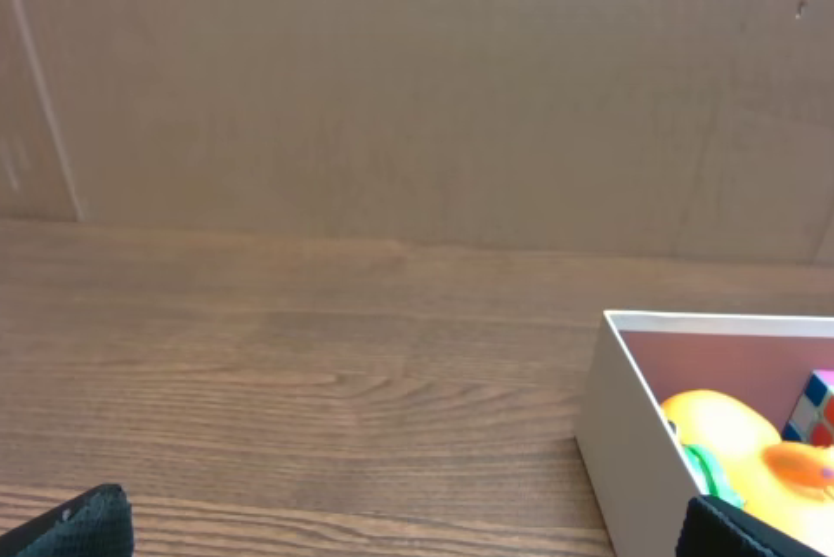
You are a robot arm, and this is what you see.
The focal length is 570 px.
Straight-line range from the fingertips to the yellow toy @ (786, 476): 0.22 m.
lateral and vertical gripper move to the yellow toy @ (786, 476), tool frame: 0.16 m to the right and 0.10 m down.
